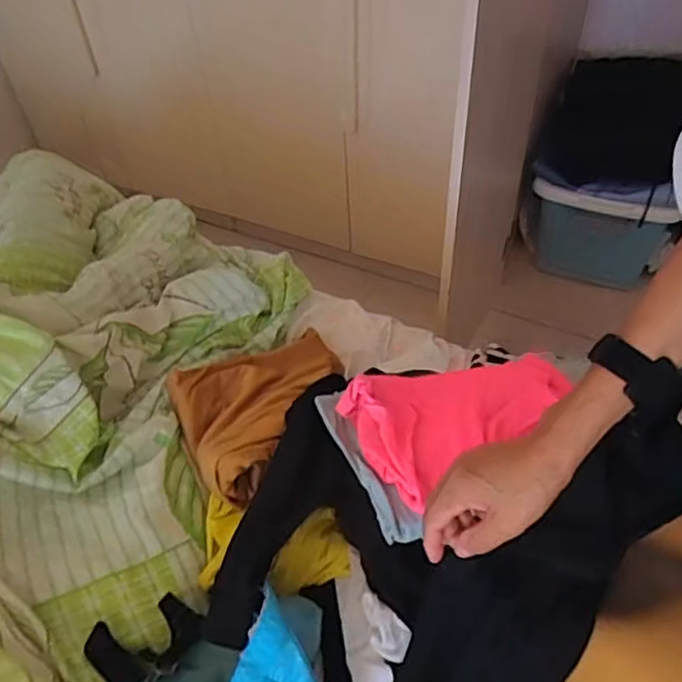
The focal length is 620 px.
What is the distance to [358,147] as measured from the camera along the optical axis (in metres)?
1.479

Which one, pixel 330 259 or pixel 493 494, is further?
pixel 330 259

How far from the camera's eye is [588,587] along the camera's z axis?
0.564 metres

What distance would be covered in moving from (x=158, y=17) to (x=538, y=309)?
114.7 cm

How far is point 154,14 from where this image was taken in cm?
141.8

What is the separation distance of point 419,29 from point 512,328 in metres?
0.809

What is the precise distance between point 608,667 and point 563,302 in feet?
3.782

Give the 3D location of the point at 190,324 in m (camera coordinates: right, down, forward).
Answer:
(-0.214, -0.023, 0.883)

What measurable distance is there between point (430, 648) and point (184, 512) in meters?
0.310

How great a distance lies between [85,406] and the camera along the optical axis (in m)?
0.717

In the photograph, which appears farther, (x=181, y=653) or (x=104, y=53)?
(x=104, y=53)

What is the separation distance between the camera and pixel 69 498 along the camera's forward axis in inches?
27.50

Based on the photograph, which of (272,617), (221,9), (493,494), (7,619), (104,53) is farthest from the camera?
(104,53)

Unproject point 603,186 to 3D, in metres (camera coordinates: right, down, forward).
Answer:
(0.565, -0.333, 1.339)

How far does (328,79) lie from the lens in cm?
138.6

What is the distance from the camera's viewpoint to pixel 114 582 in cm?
65.2

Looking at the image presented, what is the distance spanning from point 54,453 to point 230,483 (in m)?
0.205

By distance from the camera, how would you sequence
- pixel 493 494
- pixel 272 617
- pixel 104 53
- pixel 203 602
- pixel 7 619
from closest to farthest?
pixel 493 494
pixel 272 617
pixel 7 619
pixel 203 602
pixel 104 53

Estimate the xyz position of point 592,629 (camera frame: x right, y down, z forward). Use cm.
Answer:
(22.5, 25.9, 55.9)

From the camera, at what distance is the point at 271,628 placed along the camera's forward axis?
526 mm

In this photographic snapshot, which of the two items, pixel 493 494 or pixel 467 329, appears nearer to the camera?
pixel 493 494

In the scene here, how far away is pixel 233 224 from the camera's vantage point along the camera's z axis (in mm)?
1845

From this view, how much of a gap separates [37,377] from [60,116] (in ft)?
4.626
